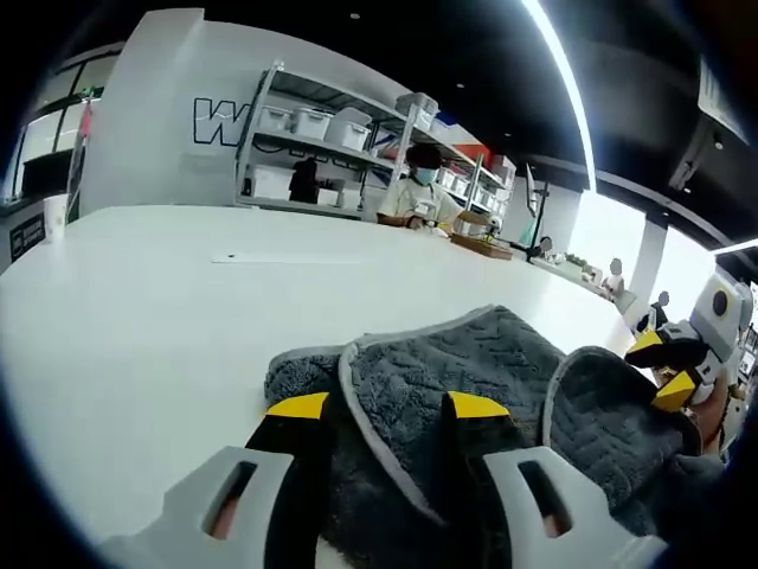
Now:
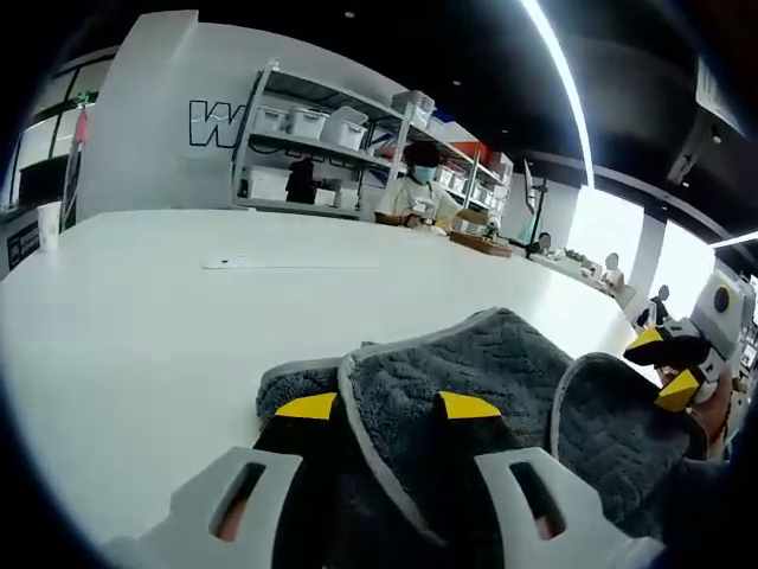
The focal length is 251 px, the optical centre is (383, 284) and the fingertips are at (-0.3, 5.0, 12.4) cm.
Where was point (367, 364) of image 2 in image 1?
[369, 352]
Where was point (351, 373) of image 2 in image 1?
[352, 361]
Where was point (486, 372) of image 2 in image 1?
[481, 364]
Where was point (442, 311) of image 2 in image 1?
[439, 307]
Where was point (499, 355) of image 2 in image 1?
[494, 349]
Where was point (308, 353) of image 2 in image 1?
[313, 341]
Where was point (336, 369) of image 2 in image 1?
[339, 356]
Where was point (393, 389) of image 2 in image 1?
[393, 376]
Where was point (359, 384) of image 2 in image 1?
[360, 371]
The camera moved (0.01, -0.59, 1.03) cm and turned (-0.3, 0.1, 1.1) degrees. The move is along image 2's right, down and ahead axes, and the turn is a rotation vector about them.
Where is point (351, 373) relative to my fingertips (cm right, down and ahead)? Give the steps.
Same point in image 1: (352, 361)
Lens distortion: too large to triangulate
Depth by eye ≈ 13.3 cm
Right of the camera ≈ -1.8 cm
Down from the camera ≈ 5.0 cm
From the fingertips = (right, down, depth) - fingertips = (-1.8, 5.0, 13.3) - (-0.3, 5.0, 12.4) = (-1.5, 0.0, 0.9) cm
Is that point where the fingertips would close? maybe
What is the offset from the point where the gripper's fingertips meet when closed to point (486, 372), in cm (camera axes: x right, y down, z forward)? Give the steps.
Same point in image 1: (481, 364)
Lens distortion: too large to triangulate
Depth by eye ≈ 15.8 cm
Right of the camera ≈ 7.2 cm
Down from the camera ≈ 6.2 cm
From the fingertips = (right, down, depth) - fingertips = (7.2, 6.2, 15.8) - (-0.3, 5.0, 12.4) = (7.5, 1.2, 3.4) cm
Is that point where the fingertips would close? no
